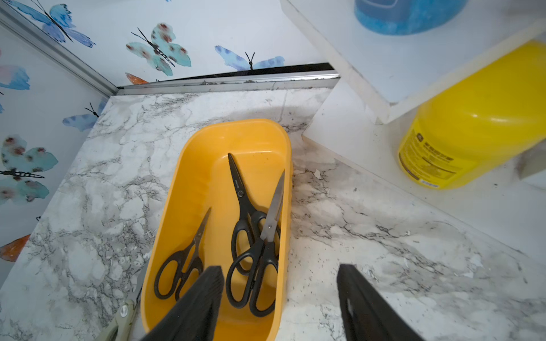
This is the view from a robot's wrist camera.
- Suppose the yellow plastic bottle at (482, 122) gets nudged to the left in the picture; would it end up more centred?
- yes
- If this photo were mirrored left-to-right, would the smaller dark-handled scissors at (179, 257) then appear to the right of the yellow plastic bottle at (482, 122)?
- yes
- Of the statements the yellow plastic bottle at (482, 122) is nearer or the smaller dark-handled scissors at (179, 257) is nearer, regarding closeness to the lens, which one holds?
- the yellow plastic bottle is nearer
